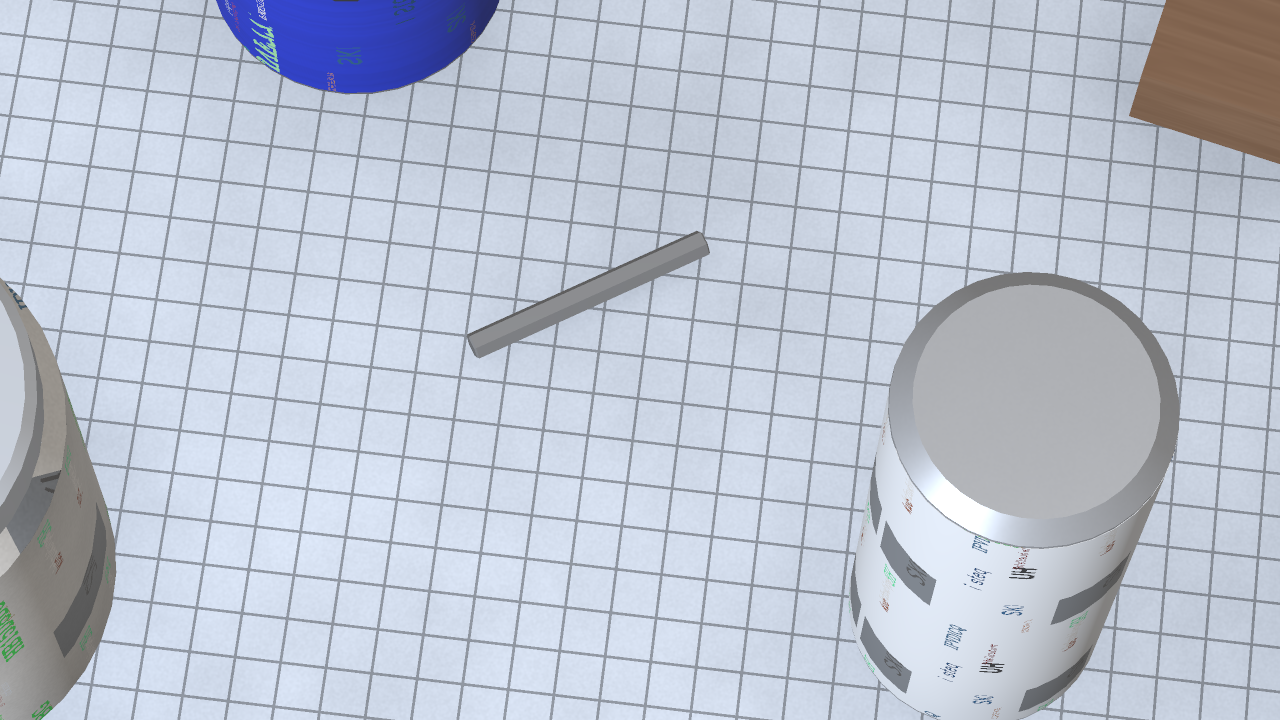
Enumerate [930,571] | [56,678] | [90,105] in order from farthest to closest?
[90,105]
[56,678]
[930,571]

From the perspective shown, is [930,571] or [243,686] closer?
[930,571]

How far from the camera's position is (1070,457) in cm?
77.4

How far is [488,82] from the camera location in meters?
0.943

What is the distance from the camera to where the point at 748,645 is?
2.954 ft

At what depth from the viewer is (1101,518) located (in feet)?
2.534

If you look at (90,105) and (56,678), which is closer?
(56,678)

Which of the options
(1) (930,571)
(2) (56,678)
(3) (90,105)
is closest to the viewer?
(1) (930,571)

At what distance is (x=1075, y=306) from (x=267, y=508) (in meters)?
0.206

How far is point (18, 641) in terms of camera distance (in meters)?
0.838

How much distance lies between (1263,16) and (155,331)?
0.248 metres

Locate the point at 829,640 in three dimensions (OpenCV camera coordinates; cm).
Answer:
(4.0, 5.9, 90.1)

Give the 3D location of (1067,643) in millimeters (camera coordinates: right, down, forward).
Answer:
(84, 56, 845)

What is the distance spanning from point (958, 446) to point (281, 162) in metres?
0.219

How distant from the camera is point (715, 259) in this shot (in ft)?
3.050

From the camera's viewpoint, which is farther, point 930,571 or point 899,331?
point 899,331

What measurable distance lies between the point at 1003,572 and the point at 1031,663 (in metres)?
0.064

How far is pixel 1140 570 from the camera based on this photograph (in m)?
0.907

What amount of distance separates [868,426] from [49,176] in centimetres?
18.6

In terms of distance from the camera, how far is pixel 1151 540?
0.909 m

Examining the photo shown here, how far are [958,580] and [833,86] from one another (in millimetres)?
175

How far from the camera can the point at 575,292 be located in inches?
36.26

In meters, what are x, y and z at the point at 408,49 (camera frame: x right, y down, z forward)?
(-0.050, -0.067, 0.920)
